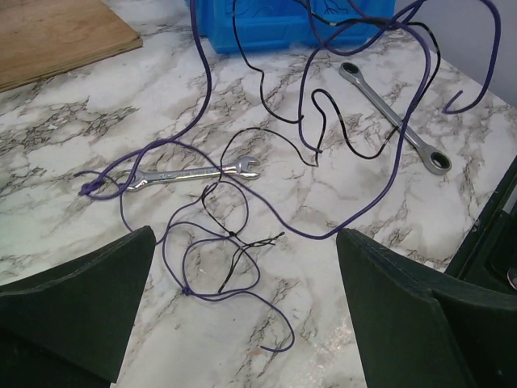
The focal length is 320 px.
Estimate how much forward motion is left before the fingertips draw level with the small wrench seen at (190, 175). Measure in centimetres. 15.4 centimetres
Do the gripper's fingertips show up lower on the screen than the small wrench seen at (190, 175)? yes
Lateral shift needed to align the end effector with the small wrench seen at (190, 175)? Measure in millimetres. left by 69 millimetres
